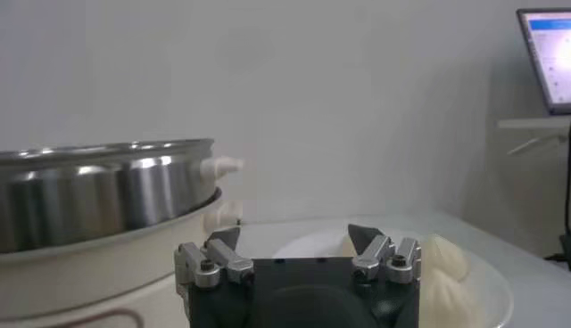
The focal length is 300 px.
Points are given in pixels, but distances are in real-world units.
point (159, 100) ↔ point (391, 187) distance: 596 millimeters
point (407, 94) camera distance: 728 millimeters
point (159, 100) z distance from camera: 662 millimeters
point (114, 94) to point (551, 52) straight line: 956 millimeters
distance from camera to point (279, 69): 686 millimeters
